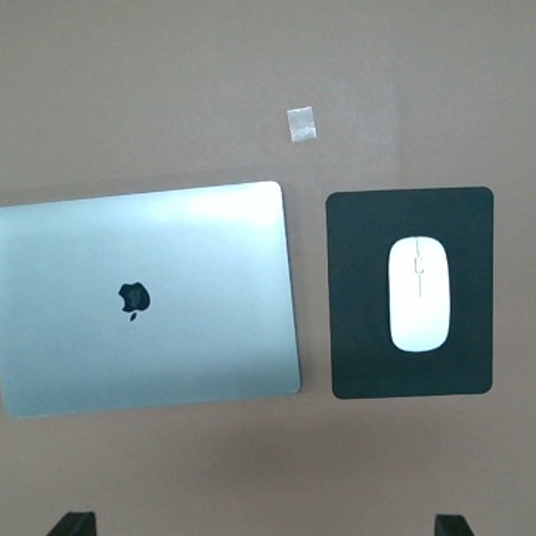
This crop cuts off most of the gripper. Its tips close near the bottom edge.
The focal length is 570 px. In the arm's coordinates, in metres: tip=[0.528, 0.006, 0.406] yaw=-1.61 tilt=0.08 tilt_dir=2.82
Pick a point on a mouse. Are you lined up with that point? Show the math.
Mouse: pixel (418, 265)
Where the gripper would land: (302, 305)
Offset right in the picture: about 0.116 m
Offset up in the picture: about 0.039 m
Picture right, in the arm's axes = (cos(yaw), sin(yaw)) = (cos(-1.61), sin(-1.61)) = (-0.039, -0.999)
Picture up, in the arm's axes = (-sin(yaw), cos(yaw)) = (0.999, -0.039)
Move = offset right * picture right + offset up * picture up = 0.116 * (-0.039, -0.999) + 0.039 * (0.999, -0.039) = (0.034, -0.117) m
Goal = tip + move = (0.528, 0.006) + (0.034, -0.117) = (0.562, -0.111) m
Length of the move = sqrt(0.034^2 + (-0.117)^2) = 0.122 m
Lined up (within 0.02 m)? 0.122 >= 0.02, so no
